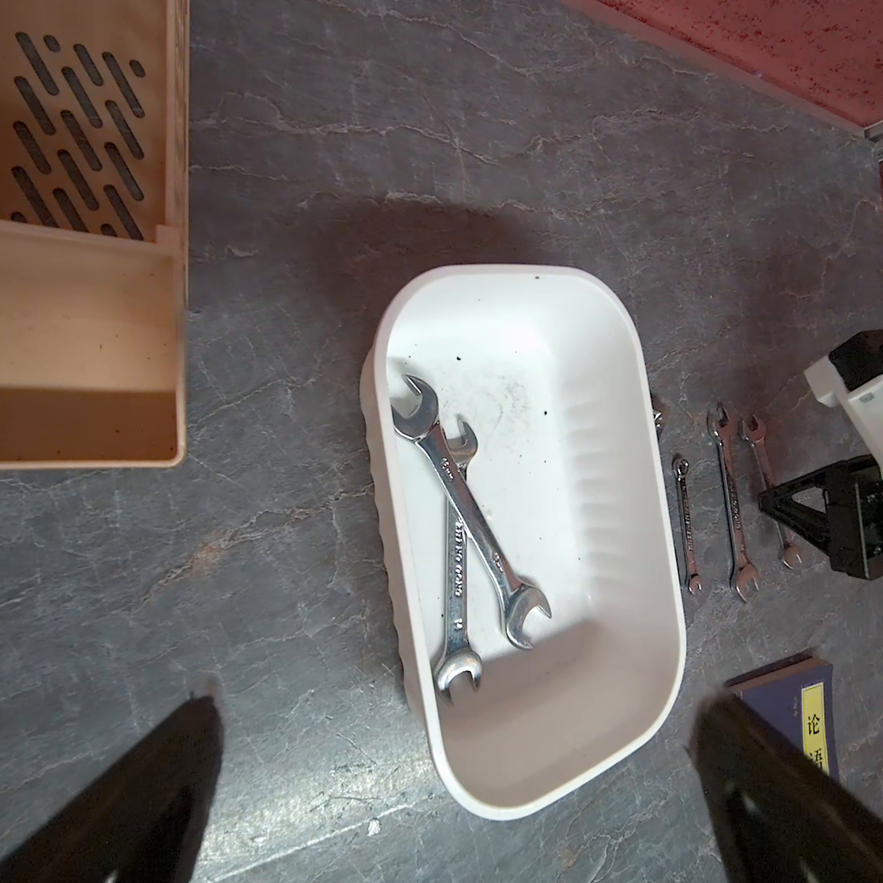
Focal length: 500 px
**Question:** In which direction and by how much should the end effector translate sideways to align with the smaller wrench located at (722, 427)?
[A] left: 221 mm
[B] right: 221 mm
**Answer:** B

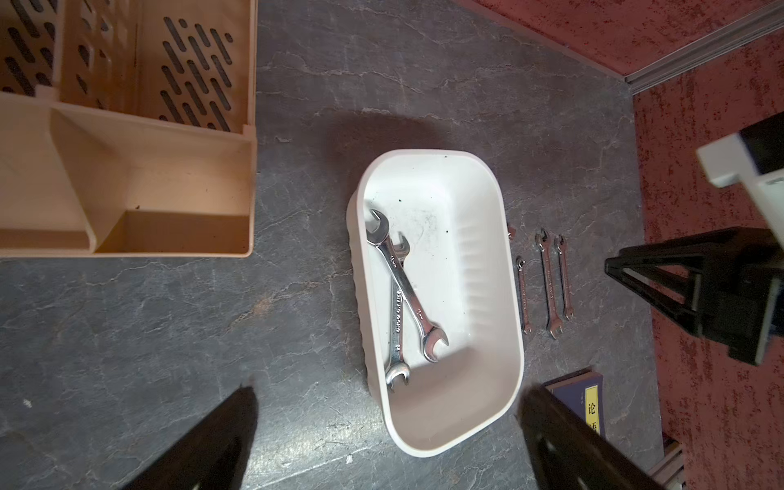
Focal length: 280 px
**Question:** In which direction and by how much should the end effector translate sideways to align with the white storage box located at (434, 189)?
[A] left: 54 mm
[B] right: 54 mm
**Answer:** B

